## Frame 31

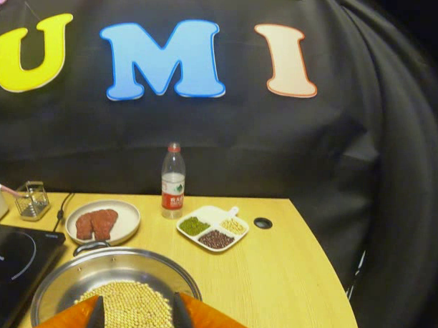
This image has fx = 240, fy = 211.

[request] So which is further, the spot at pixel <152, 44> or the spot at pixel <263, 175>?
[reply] spot at pixel <263, 175>
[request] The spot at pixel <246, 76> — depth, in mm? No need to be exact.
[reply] 654
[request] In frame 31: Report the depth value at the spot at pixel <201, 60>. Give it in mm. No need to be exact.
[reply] 619
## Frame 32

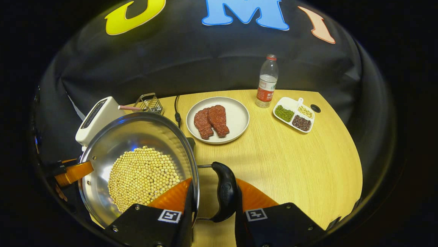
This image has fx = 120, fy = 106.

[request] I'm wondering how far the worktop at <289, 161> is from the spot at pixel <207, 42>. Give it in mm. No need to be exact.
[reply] 516
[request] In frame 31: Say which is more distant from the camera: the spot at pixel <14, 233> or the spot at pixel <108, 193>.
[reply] spot at pixel <108, 193>
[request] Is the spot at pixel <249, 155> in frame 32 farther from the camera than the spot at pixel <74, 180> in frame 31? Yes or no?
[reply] no
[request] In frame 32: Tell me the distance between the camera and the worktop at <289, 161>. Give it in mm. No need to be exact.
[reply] 288
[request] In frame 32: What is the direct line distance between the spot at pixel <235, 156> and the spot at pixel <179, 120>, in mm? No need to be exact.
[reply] 223
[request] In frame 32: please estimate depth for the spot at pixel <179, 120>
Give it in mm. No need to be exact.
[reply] 390
